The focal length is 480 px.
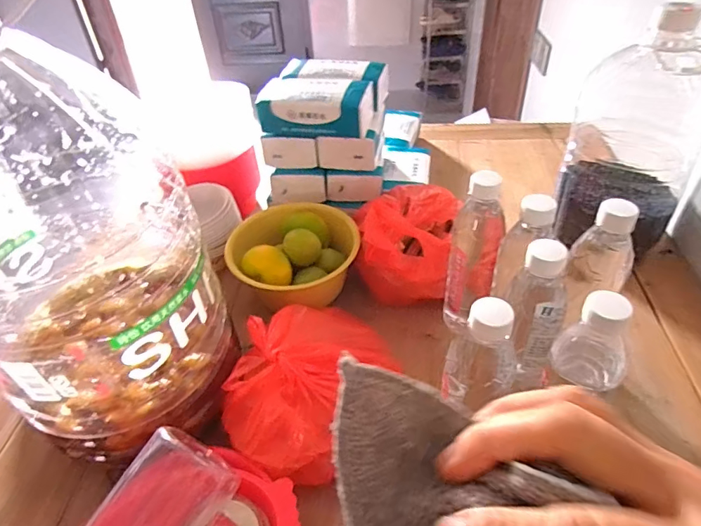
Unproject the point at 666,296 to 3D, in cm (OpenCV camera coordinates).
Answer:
(42.4, 4.5, 64.6)

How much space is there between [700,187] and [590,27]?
860 mm

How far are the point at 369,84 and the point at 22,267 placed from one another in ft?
1.67

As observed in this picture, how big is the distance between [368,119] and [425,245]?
0.24 metres

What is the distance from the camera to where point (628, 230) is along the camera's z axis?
459mm

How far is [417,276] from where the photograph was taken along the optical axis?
59.7 cm

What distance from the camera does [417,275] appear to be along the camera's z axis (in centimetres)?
59.7

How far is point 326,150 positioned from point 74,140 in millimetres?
347

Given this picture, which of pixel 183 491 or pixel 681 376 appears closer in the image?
pixel 183 491

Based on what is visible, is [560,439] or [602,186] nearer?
[560,439]

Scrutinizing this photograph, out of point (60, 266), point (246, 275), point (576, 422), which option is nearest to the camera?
point (576, 422)

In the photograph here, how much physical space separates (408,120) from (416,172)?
0.20 meters

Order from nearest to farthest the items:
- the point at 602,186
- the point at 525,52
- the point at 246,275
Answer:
the point at 246,275 < the point at 602,186 < the point at 525,52

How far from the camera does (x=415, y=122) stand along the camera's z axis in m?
0.98

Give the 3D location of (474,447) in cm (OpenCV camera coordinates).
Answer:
(4.4, 6.5, 17.0)

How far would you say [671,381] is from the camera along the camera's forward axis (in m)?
0.56

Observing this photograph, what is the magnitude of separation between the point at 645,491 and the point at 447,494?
61 mm

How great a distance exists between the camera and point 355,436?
7.35 inches

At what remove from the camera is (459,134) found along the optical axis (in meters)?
1.06

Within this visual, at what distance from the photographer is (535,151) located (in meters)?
0.95

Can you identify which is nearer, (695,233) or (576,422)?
(576,422)

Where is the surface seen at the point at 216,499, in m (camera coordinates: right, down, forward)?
(-0.114, 0.202, 0.404)

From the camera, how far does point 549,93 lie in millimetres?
1533
